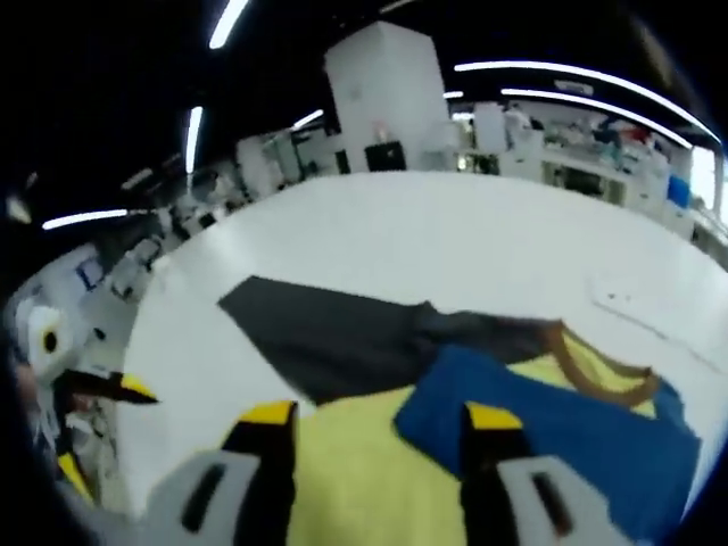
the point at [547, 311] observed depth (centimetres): 20.4
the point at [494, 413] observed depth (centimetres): 8.4
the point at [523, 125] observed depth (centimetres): 262.0
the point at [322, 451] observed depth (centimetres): 13.8
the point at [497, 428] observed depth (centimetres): 7.4
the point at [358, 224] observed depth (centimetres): 49.8
